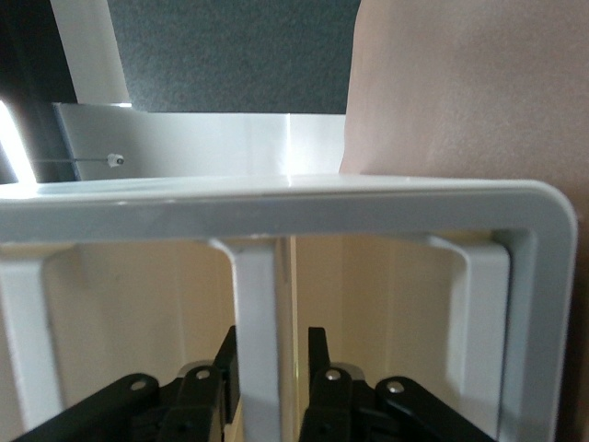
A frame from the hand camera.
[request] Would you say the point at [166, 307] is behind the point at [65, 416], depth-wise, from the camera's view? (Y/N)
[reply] Y
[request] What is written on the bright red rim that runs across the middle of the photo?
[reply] The rim is grey, not red, and no writing is visible on it.
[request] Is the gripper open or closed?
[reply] Open
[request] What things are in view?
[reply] Black gripper fingers, a grey-rimmed frame with pale dividers, a dark grey panel, a bright light, and a smooth pinkish-brown surface
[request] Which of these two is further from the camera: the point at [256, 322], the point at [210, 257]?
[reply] point at [210, 257]
